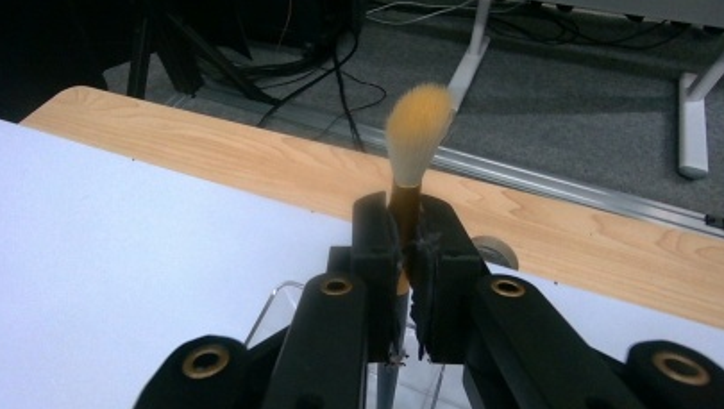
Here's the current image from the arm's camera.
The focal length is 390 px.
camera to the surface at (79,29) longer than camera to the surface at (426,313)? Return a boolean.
true

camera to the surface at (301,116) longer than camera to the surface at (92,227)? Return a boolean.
true

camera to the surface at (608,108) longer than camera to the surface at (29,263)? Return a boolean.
true

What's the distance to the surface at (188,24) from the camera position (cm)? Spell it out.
one hundred twenty-nine centimetres

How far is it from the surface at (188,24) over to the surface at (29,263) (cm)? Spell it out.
one hundred twenty-one centimetres

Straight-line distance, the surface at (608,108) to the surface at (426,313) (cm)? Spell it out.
one hundred fifty-seven centimetres

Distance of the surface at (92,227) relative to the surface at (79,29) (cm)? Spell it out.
one hundred thirteen centimetres

